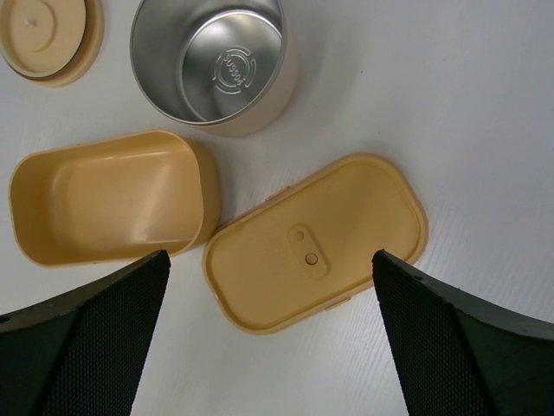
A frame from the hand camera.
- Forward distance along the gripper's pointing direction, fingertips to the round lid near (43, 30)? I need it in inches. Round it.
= 10
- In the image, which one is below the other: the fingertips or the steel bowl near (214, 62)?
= the fingertips
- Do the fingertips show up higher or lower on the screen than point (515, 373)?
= higher
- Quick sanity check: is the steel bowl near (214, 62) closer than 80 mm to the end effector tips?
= nope
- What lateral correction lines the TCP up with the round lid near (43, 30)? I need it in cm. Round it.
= left: 22
